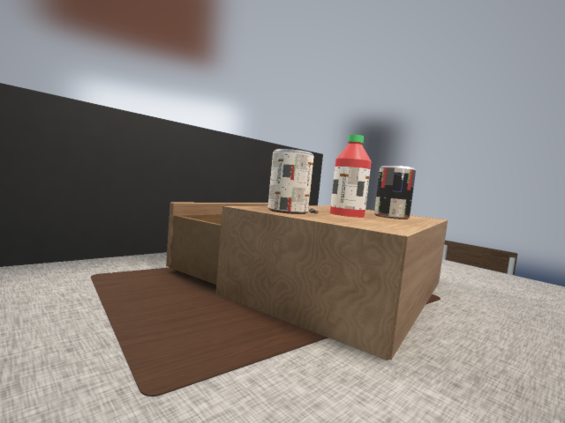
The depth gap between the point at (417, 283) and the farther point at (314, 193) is 102 cm.
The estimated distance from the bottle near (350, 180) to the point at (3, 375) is 54 cm.
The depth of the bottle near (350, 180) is 58 cm.
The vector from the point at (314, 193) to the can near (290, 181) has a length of 100 cm.
